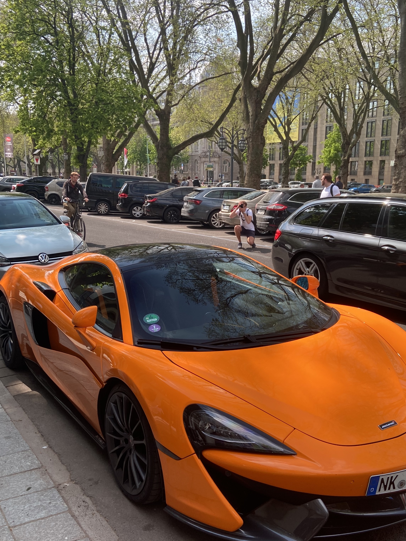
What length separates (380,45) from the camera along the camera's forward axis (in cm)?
2745

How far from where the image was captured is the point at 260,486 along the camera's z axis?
2.22 m

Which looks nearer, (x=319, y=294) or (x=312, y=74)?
(x=319, y=294)

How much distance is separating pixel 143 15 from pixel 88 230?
16401 millimetres

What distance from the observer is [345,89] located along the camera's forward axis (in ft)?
119

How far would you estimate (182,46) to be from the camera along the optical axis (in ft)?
92.7

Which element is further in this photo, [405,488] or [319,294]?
[319,294]

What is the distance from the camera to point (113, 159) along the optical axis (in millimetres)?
37978

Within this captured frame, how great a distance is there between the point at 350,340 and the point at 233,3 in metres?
19.5

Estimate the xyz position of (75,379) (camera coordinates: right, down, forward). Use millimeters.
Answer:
(-832, 715, 3528)

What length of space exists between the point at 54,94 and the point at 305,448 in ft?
93.3

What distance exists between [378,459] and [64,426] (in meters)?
2.45

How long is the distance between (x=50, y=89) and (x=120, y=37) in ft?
16.6

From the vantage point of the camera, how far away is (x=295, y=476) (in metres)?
2.18

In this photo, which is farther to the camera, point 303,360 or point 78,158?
point 78,158

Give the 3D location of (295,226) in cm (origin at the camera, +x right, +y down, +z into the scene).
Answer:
(140, -66, 812)

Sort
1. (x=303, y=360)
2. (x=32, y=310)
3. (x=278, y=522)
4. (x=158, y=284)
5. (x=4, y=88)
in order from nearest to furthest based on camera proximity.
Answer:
(x=278, y=522), (x=303, y=360), (x=158, y=284), (x=32, y=310), (x=4, y=88)

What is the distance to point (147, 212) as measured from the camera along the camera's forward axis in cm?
2325

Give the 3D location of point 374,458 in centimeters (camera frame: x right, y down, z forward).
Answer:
(73, 80, 225)

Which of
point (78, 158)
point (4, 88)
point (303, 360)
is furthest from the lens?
point (78, 158)

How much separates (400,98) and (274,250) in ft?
31.9

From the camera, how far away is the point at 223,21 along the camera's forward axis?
26.5 metres

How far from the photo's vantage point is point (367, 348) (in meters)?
3.10
